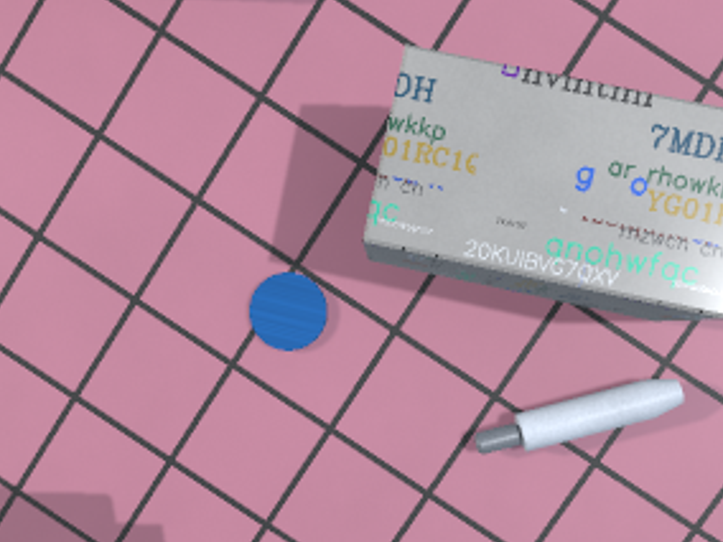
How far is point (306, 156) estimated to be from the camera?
220 mm

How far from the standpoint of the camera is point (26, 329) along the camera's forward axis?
0.719ft

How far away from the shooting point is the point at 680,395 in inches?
8.06

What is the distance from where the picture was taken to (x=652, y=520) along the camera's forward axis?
211 millimetres

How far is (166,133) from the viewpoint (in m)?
0.22

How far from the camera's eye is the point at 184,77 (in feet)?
0.73
